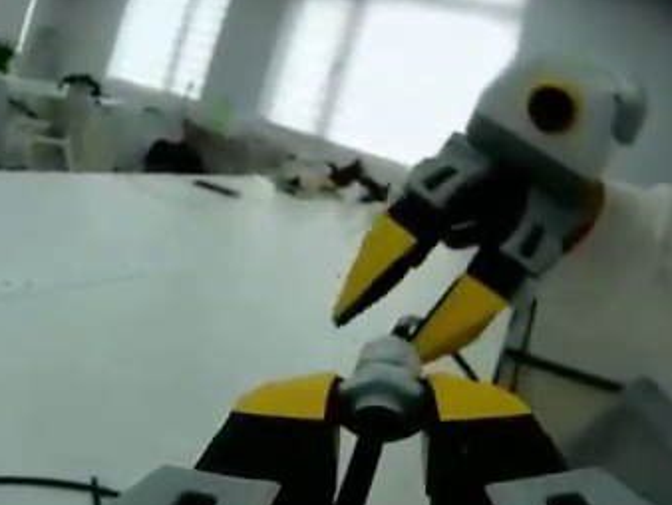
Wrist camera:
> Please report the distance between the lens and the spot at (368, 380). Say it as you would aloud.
Ten centimetres
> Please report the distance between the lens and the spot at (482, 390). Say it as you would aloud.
Ten centimetres
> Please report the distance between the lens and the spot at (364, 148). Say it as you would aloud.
Two hundred fifty-one centimetres
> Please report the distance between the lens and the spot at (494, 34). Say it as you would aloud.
Two hundred six centimetres
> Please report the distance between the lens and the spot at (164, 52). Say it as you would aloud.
Three hundred five centimetres
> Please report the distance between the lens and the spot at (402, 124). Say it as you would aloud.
Two hundred thirty-nine centimetres
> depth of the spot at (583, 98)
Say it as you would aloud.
Seventeen centimetres
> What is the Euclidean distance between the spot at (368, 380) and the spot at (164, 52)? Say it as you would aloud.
Three hundred sixty-nine centimetres
